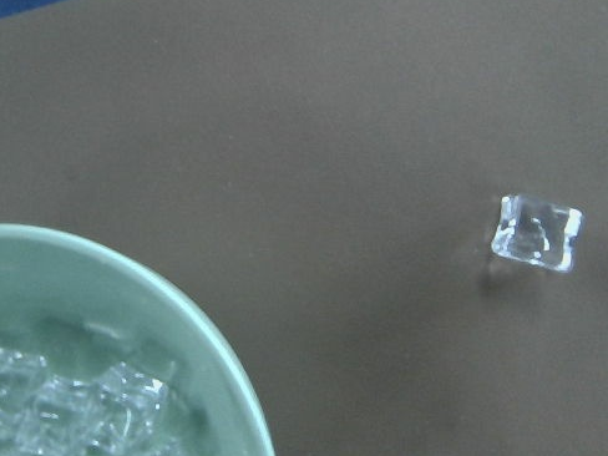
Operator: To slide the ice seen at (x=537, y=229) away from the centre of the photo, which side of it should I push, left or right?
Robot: left
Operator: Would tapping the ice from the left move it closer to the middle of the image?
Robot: no
